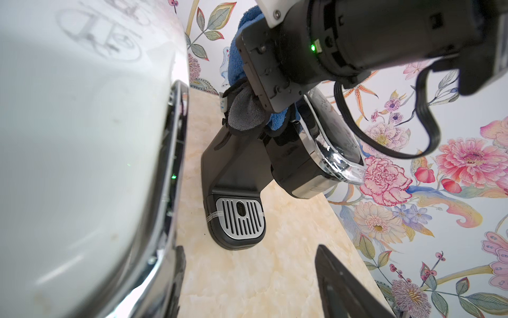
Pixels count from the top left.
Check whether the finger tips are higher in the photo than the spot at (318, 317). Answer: yes
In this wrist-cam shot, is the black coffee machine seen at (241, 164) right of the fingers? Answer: no
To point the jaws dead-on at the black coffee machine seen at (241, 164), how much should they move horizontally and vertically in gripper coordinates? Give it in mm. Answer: 15 millimeters left, then 50 millimeters down
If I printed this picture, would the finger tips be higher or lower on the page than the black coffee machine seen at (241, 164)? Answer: lower
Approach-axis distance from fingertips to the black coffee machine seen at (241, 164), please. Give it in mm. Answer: 178 millimeters
